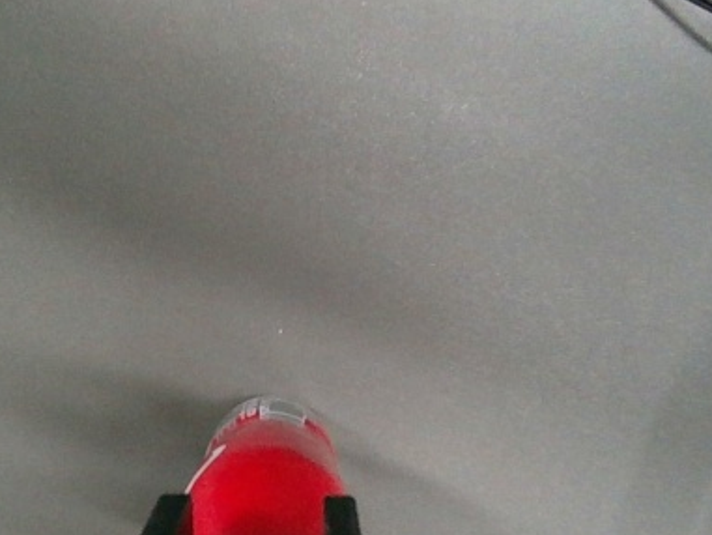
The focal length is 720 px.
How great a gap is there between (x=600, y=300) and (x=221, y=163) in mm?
174

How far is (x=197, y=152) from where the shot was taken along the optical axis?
30.4 centimetres

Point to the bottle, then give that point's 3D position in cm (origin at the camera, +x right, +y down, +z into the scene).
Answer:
(260, 485), at (-2.5, 5.6, 18.2)

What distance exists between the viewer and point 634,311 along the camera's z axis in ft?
1.064

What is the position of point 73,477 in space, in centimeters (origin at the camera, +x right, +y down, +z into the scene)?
(-12.0, 8.9, 29.3)

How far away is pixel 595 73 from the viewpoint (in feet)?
1.070

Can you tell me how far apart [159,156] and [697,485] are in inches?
10.80

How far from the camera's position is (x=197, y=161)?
30.4 cm

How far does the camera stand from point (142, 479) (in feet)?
0.972

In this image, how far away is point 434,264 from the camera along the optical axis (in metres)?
0.315

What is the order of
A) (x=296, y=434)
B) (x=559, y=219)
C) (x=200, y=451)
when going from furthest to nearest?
1. (x=559, y=219)
2. (x=200, y=451)
3. (x=296, y=434)

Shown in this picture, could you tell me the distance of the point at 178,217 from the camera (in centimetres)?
30.2

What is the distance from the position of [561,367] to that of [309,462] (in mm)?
156

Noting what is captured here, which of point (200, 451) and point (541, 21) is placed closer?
point (200, 451)

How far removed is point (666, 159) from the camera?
1.078 feet

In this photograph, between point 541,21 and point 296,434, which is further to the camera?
point 541,21

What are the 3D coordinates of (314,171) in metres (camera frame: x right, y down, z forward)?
(-0.018, -0.041, 0.310)

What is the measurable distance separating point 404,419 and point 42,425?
0.507ft
